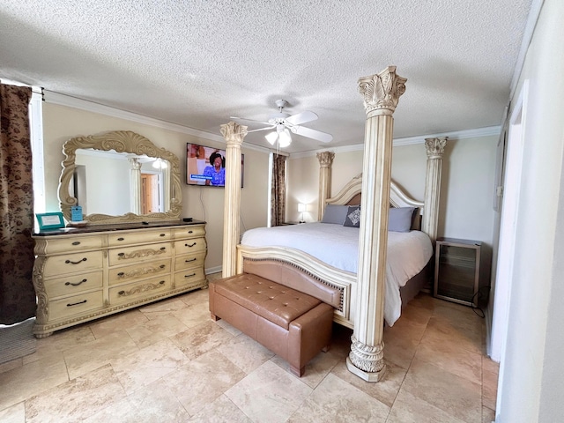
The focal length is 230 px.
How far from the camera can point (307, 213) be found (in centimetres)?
499

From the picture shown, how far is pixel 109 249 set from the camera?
2500 millimetres

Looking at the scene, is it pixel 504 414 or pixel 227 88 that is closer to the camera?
pixel 504 414

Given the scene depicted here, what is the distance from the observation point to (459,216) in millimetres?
3430

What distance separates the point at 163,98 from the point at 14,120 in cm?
137

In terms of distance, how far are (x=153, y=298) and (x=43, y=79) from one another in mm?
2502

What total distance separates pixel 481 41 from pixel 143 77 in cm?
263

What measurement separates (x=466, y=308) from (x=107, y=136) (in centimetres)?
500

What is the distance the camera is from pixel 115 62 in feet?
6.08

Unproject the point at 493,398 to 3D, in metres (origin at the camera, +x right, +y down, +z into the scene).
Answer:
(1.46, 1.29, 1.59)

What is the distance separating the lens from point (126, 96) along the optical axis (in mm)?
2520

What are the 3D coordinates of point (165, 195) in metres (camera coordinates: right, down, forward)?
(-1.72, -0.24, 3.38)

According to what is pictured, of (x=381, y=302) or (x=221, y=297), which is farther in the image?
(x=221, y=297)

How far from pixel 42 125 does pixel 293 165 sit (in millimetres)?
4038

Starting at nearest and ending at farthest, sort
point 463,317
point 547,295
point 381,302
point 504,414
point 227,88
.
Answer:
point 547,295
point 504,414
point 381,302
point 227,88
point 463,317

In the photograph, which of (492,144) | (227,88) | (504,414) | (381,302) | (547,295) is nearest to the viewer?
(547,295)

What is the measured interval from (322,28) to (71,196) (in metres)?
3.07

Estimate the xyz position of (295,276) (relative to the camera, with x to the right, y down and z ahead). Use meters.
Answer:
(0.14, 0.66, 2.32)

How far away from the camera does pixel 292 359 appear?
173cm

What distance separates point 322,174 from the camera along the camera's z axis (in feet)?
15.3

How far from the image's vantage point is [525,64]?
1.43 m

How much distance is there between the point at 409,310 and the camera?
2867 mm
